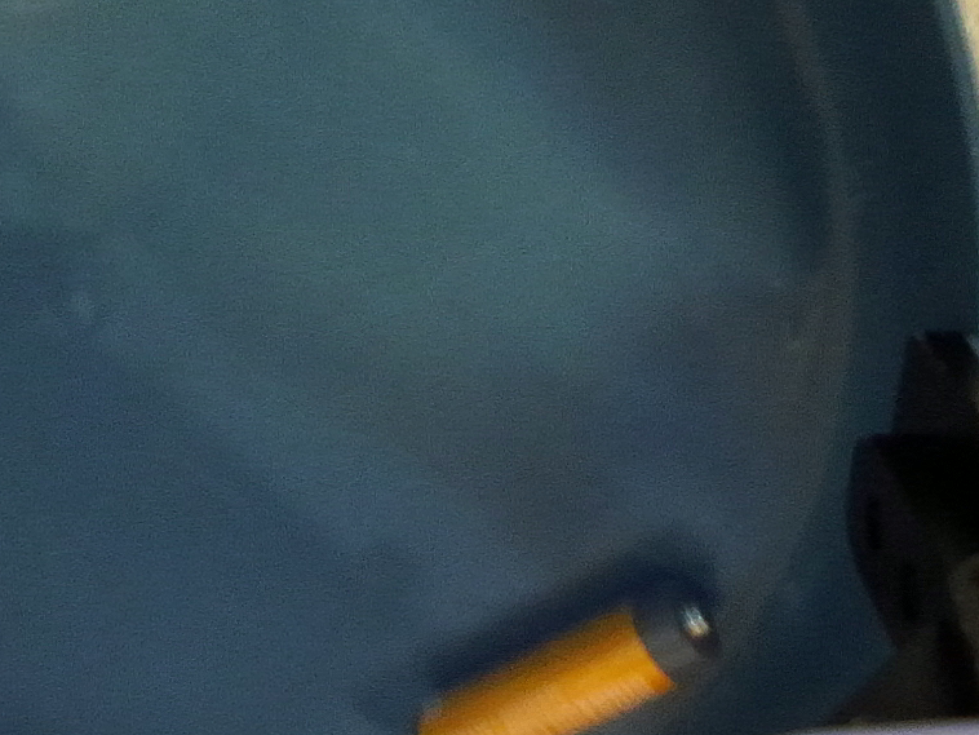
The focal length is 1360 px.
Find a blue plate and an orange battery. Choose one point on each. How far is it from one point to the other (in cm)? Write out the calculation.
Blue plate: pixel (109, 184), depth ≈ 20.7 cm
Orange battery: pixel (616, 658), depth ≈ 22.1 cm
Offset across the image ≈ 10.9 cm
Depth offset = 22.1 - 20.7 = 1.4 cm
Distance = √(offset across the image² + depth offset²) = √(10.9² + 1.4²) = 11.0 cm
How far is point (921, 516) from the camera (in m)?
0.133
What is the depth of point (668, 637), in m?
0.220
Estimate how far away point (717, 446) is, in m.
0.211
